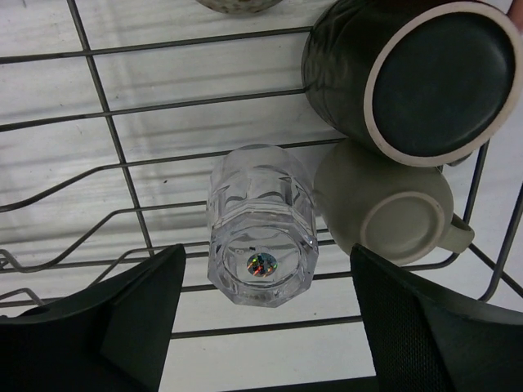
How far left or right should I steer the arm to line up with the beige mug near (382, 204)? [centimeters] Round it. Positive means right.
5
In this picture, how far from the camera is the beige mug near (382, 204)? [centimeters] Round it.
14
